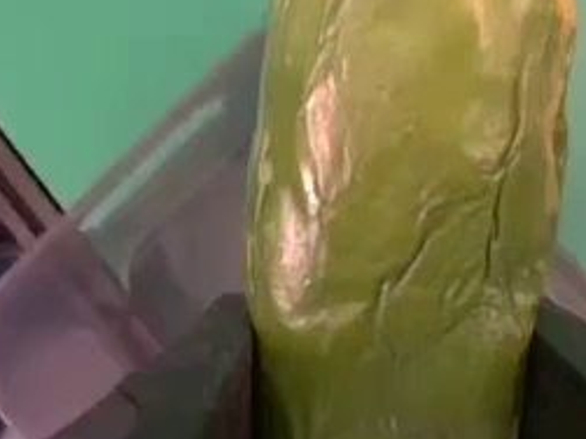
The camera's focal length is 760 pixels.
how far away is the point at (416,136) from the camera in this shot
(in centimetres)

7.7 centimetres

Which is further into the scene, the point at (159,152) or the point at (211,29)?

the point at (211,29)

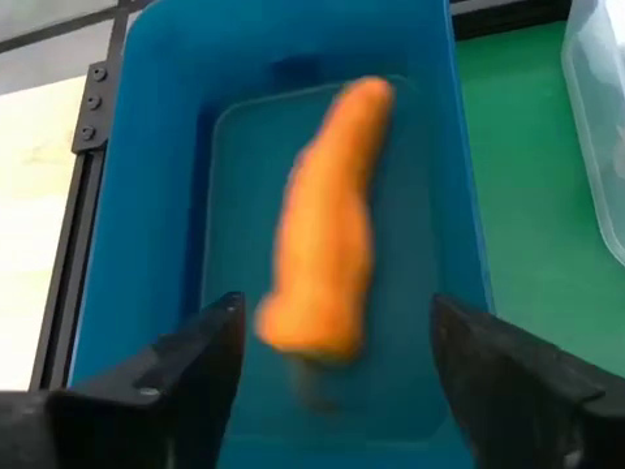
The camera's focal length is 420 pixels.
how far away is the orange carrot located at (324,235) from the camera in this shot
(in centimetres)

15.8 centimetres

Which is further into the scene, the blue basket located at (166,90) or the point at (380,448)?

the blue basket located at (166,90)

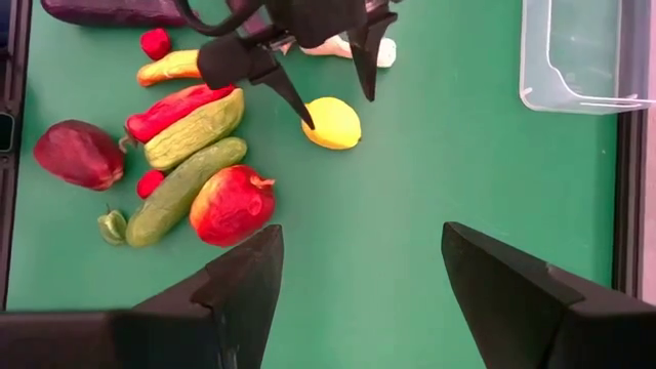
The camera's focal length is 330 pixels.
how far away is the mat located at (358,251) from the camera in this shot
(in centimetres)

40.0 centimetres

